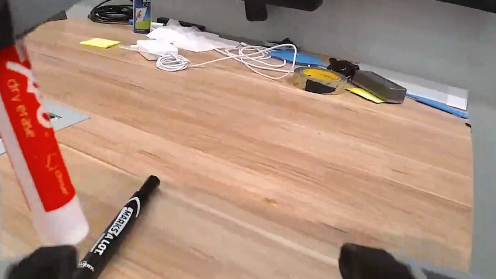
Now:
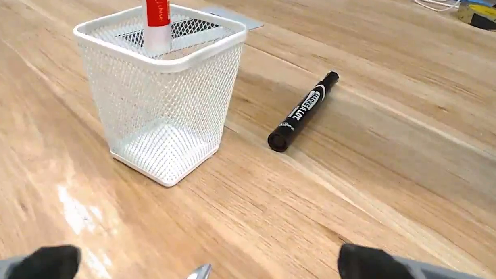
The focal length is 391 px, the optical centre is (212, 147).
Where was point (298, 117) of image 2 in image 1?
[101, 249]
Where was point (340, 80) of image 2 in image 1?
[164, 182]
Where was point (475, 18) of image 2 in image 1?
[309, 84]
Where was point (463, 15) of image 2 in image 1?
[298, 82]
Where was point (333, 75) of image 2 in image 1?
[153, 180]
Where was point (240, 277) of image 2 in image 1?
out of view
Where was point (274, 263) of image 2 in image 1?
out of view
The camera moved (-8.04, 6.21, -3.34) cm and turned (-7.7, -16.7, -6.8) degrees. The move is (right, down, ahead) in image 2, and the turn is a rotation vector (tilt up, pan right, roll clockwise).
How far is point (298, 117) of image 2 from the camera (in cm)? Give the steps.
Match in image 1: (101, 249)
Lens distortion: small
With the camera's turn undone = (101, 249) rotated by (7.7, 16.7, 6.8) degrees = (211, 185)
Disparity in x = 211 − 298 = -87 px
Pixels from centre = 211 − 212 = -1 px
Depth = (focal length × move right − pixels from centre × move ahead) / disparity = (391 × (-8.04) − (-1) × (-3.34)) / (-87) = (-3143.64 − 3.34) / (-87) = -3146.98 / (-87) = 36.2 cm
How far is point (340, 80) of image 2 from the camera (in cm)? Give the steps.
Match in image 1: (164, 182)
Lens distortion: small
With the camera's turn undone = (164, 182) rotated by (7.7, 16.7, 6.8) degrees = (278, 130)
Disparity in x = 278 − 340 = -62 px
Pixels from centre = 278 − 212 = 66 px
Depth = (focal length × move right − pixels from centre × move ahead) / disparity = (391 × (-8.04) − 66 × (-3.34)) / (-62) = (-3143.64 − (-220.44)) / (-62) = -2923.2 / (-62) = 47.1 cm
